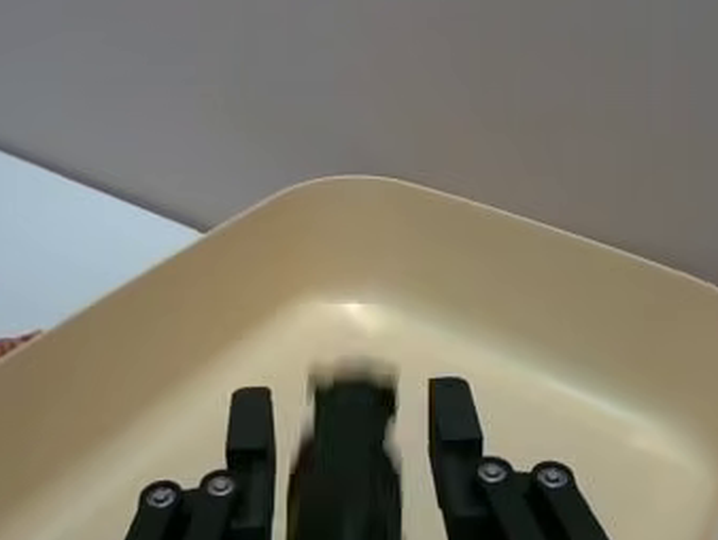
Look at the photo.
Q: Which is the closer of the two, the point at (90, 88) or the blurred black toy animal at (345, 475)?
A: blurred black toy animal at (345, 475)
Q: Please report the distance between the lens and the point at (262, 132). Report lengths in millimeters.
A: 481
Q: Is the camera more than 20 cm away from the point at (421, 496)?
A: Yes.
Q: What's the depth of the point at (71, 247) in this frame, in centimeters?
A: 53.1
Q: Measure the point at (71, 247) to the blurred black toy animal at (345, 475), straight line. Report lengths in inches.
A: 16.7
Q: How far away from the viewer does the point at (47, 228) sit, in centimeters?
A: 54.7
